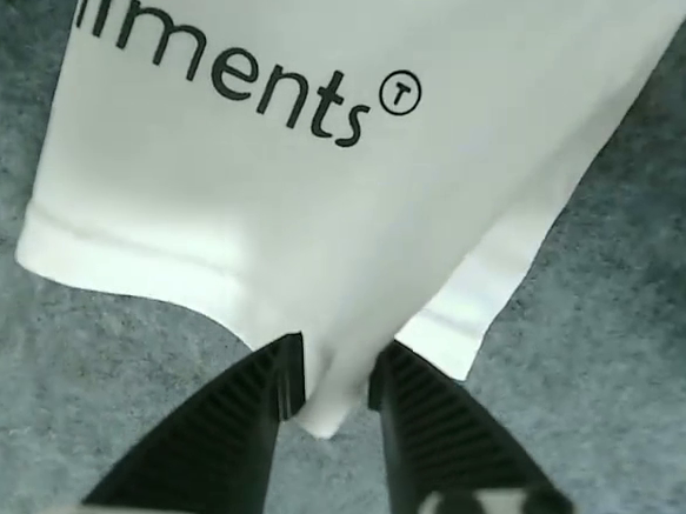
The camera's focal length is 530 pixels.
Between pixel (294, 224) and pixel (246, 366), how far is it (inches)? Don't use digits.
Two inches.
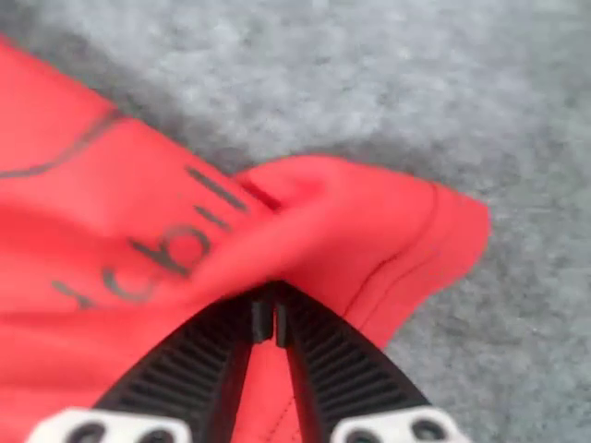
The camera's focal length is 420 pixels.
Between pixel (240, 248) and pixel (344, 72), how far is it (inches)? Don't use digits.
Two inches.
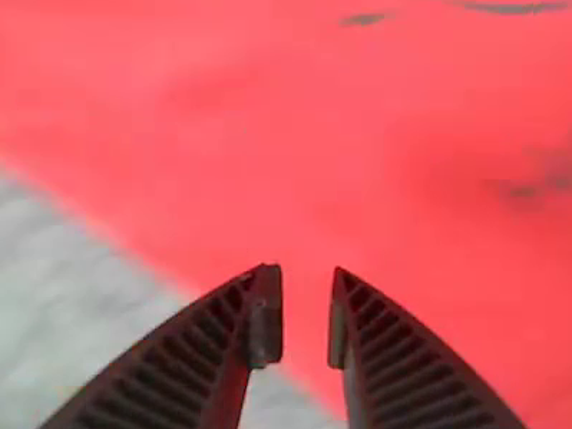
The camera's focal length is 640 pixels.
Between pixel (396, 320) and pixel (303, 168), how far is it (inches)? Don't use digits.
Three inches.
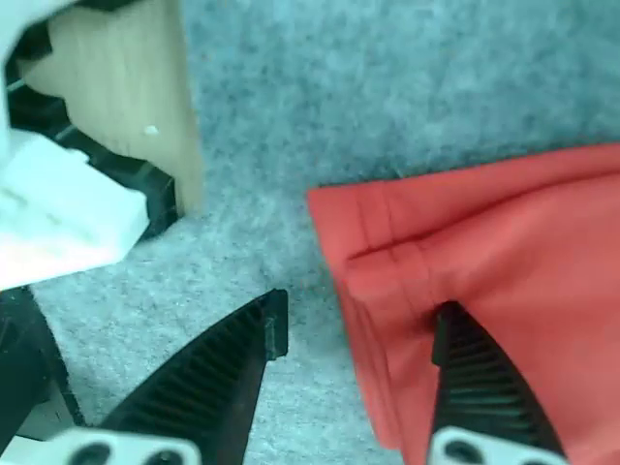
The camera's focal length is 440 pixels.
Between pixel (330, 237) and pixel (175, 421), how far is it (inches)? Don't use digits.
Two inches.
